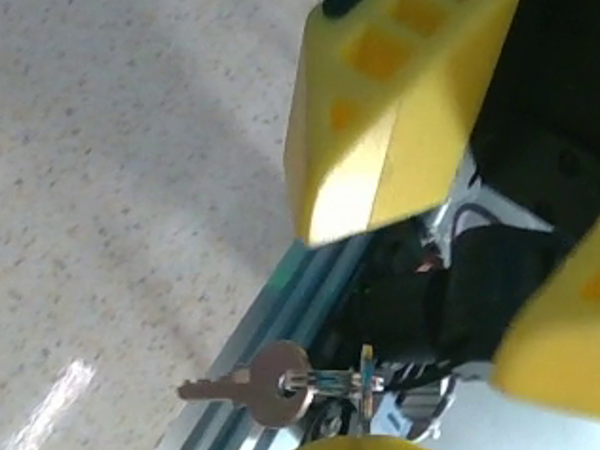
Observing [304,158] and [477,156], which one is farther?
[477,156]

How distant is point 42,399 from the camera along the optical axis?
13.71 inches

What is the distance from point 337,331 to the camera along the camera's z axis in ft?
1.643

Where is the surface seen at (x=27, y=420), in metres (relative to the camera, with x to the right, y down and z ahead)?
(-0.122, 0.088, 0.342)

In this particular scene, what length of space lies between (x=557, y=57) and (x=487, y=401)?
1.738 ft

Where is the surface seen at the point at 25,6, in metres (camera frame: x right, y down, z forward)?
(-0.134, -0.107, 0.368)

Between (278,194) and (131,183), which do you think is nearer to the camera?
(131,183)

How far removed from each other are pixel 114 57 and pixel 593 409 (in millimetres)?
350

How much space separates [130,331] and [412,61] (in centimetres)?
29.6

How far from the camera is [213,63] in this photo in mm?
456

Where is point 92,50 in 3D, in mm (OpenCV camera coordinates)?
(-109, -92, 393)

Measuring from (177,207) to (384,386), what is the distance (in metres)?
0.204

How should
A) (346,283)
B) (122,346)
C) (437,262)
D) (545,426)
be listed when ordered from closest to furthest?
1. (122,346)
2. (346,283)
3. (437,262)
4. (545,426)

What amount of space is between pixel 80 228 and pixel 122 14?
0.124 meters

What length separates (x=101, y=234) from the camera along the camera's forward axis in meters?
0.382

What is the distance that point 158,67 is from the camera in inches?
16.65

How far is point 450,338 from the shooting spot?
1.423 ft

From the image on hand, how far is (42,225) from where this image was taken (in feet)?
1.179

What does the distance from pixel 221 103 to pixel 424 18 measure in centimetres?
33.6

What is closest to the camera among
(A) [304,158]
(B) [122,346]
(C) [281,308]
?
(A) [304,158]

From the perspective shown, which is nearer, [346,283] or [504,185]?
[504,185]

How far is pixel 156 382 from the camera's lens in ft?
1.292

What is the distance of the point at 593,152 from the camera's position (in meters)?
0.158
